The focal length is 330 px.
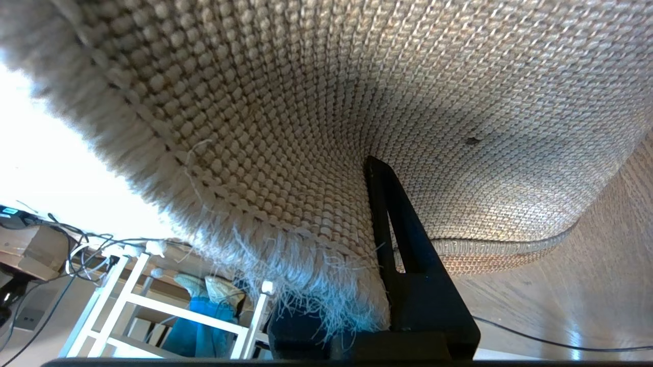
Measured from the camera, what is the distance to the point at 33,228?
40.52 inches

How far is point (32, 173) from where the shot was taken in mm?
588

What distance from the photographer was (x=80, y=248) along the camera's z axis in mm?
1083

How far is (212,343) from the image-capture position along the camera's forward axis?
130.0 cm
